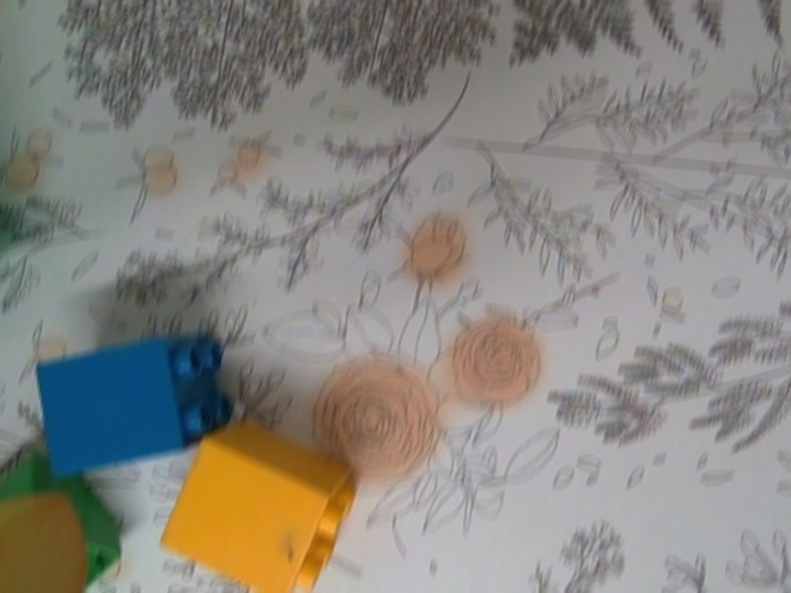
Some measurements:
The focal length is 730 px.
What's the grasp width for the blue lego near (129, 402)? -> I'd estimate 3.2 cm.
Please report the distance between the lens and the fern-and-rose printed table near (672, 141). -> The depth is 22.4 cm.
